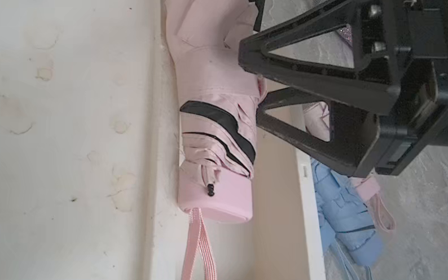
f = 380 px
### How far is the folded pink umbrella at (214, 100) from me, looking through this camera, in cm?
23.9

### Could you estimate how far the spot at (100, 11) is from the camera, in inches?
9.7

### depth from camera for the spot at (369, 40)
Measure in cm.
21.5

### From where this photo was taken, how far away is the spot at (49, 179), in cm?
19.4

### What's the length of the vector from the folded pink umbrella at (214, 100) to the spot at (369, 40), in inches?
3.7

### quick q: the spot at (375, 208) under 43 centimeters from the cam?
No

